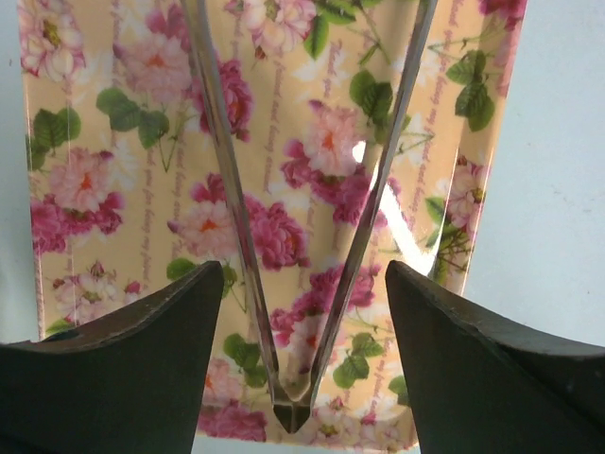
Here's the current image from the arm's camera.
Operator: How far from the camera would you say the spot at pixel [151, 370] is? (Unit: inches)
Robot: 3.3 inches from the camera.
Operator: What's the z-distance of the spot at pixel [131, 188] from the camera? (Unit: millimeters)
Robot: Estimated at 184 millimeters.
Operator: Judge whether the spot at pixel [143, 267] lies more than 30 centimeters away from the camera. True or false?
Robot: False.
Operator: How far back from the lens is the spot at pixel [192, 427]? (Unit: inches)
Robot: It's roughly 4.5 inches from the lens.
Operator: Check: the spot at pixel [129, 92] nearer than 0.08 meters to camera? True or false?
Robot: False.
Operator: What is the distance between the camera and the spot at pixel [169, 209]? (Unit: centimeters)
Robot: Looks like 18.6 centimeters.
